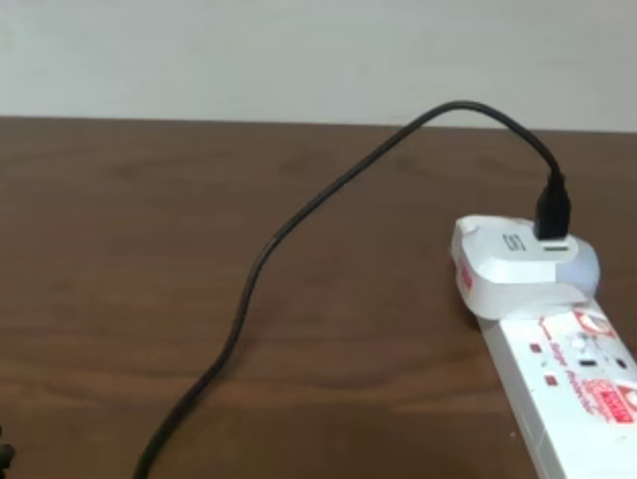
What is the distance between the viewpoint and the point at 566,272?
34.3 cm

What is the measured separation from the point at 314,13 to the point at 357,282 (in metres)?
0.272

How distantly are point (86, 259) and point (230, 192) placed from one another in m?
0.126

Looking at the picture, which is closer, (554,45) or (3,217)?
(3,217)

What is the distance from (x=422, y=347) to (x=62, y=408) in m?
0.189

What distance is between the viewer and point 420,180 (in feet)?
1.772

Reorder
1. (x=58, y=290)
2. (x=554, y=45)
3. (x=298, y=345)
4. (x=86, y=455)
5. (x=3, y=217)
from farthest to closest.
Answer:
(x=554, y=45)
(x=3, y=217)
(x=58, y=290)
(x=298, y=345)
(x=86, y=455)

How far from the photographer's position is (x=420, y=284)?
419 mm

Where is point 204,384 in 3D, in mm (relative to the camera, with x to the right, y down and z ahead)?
(-58, 73, 335)

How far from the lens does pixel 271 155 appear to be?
564mm

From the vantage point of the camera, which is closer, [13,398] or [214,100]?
[13,398]

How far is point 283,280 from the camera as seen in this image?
0.417 m

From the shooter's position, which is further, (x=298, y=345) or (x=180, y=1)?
(x=180, y=1)

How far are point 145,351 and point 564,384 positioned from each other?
0.696ft

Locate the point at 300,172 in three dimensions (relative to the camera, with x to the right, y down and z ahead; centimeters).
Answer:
(-1.5, -5.5, 54.0)

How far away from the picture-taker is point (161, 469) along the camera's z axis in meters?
0.293

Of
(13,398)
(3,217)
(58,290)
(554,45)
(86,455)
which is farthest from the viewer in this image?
(554,45)

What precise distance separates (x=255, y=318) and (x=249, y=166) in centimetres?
19.7

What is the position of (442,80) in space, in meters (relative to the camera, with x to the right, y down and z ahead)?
(0.114, -0.146, 0.607)

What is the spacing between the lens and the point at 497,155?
1.921ft

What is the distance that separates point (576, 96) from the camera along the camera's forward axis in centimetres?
62.2

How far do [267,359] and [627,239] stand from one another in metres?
0.285

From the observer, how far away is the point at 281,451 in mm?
305
